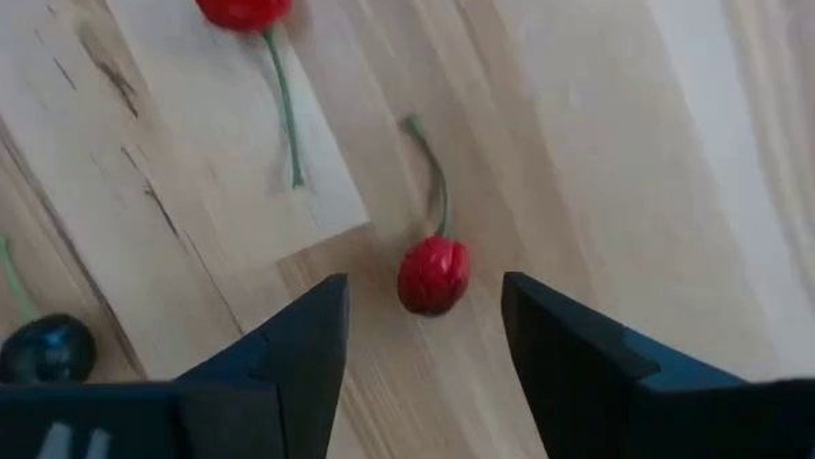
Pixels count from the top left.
The lateral offset of the dark cherry from the gripper fingertips is 0.107m left.
Along the gripper's pointing direction, the dark cherry lies ahead of the fingertips by 0.006m.
